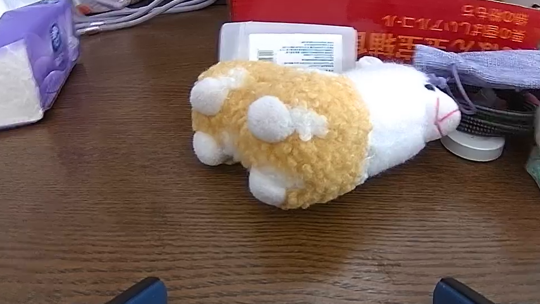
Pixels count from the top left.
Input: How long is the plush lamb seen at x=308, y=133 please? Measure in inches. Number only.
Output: 5.3
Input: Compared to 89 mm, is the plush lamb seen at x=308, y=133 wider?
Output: no
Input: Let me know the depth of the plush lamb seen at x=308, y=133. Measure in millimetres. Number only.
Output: 164
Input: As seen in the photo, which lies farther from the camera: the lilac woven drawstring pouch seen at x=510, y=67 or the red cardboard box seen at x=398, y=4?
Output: red cardboard box
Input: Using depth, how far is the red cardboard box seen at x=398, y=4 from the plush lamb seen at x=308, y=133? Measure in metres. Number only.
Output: 0.184
